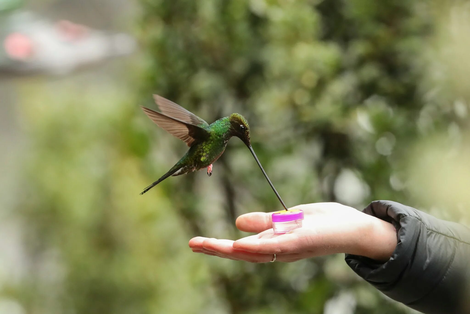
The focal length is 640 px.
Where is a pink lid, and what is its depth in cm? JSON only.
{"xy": [287, 215], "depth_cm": 64.9}
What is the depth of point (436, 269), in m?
0.68
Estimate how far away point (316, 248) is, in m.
0.67
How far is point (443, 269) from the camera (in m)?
0.68
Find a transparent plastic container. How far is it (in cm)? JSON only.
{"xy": [286, 220], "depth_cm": 65.1}
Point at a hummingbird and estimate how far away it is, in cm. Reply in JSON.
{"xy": [200, 138], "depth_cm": 64.0}
